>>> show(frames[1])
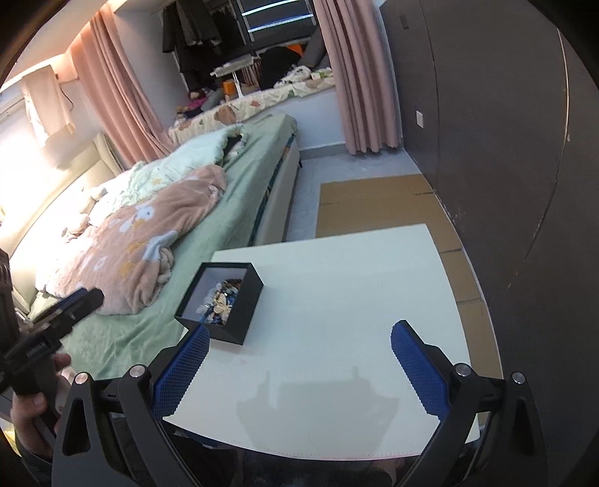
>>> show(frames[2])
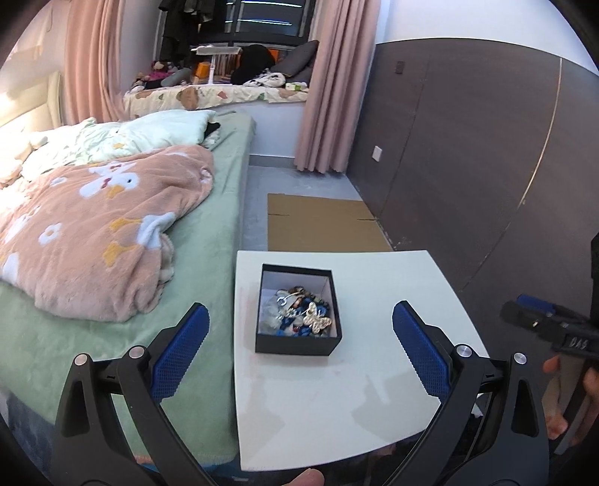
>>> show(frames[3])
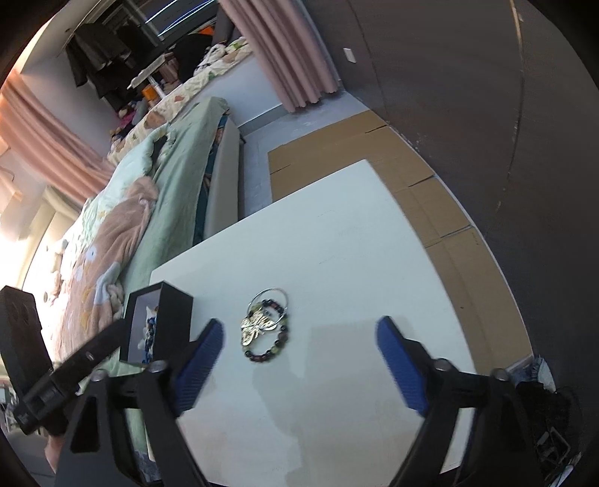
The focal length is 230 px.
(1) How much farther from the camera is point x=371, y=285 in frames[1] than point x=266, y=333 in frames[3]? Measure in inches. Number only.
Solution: 4.0
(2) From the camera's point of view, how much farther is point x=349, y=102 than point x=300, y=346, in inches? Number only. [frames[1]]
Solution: 39.0
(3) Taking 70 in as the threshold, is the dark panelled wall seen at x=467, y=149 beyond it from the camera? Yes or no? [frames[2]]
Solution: No.
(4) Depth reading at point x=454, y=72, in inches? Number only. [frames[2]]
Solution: 25.6
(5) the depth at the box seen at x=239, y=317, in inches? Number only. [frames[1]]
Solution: 12.8
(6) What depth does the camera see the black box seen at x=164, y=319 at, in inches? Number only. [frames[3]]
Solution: 10.0
